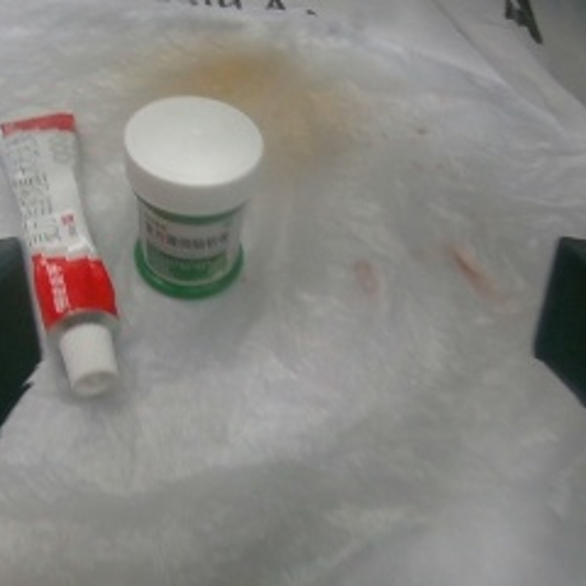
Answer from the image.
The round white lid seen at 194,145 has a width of 3.9 centimetres.
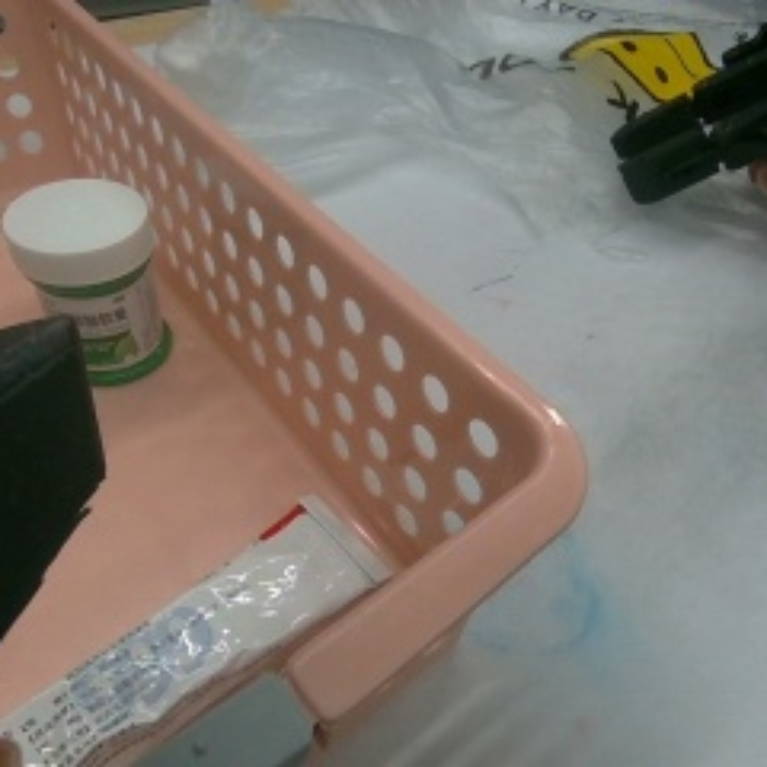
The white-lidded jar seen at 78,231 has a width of 3.3 centimetres.
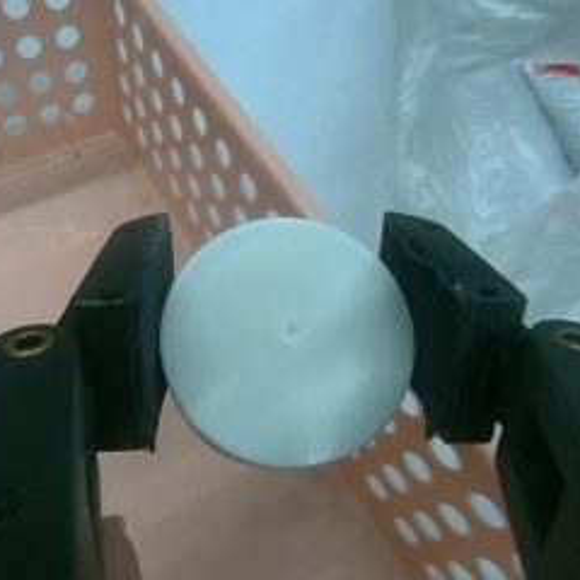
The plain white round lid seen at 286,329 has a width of 3.9 centimetres.
